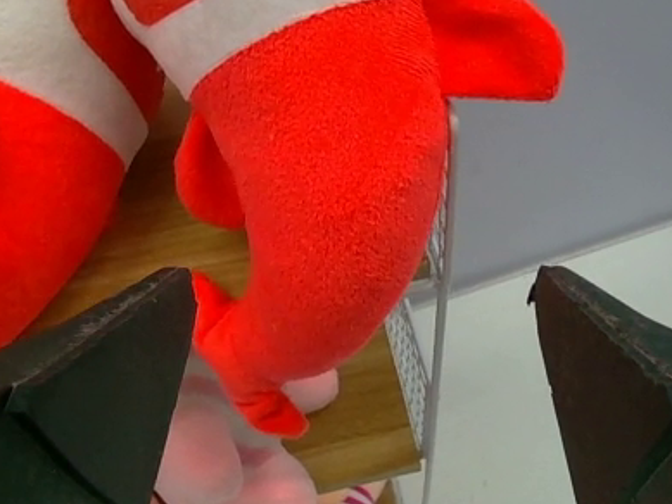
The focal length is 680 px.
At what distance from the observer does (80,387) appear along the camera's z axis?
0.099 metres

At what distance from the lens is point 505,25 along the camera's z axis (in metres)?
0.170

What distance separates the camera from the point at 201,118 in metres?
0.215

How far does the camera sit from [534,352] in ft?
2.239

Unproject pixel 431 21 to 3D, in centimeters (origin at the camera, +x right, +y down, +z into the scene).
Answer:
(2.5, -6.1, 17.5)

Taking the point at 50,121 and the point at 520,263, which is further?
the point at 520,263

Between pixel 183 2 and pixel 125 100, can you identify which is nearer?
pixel 183 2

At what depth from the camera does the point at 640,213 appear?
2.450 feet

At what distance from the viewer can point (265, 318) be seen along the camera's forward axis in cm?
20.1

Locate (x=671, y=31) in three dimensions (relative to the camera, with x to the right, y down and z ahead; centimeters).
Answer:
(29.0, -19.0, 55.1)

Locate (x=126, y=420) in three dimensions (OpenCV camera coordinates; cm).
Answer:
(-3.4, 2.7, 11.6)

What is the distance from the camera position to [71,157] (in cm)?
21.7

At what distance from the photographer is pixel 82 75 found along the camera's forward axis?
21.6 centimetres

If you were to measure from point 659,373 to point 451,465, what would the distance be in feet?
1.857

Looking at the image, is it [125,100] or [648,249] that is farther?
[648,249]

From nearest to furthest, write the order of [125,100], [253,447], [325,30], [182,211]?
[325,30], [125,100], [182,211], [253,447]

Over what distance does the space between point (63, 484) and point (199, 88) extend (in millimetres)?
119

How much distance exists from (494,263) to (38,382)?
677mm

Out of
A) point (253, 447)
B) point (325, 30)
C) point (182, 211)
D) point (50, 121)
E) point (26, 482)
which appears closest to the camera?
point (26, 482)

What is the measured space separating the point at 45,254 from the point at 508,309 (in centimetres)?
57.8

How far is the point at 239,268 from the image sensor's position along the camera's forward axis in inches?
9.66

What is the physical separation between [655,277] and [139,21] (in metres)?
0.685

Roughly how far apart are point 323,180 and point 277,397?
0.088m
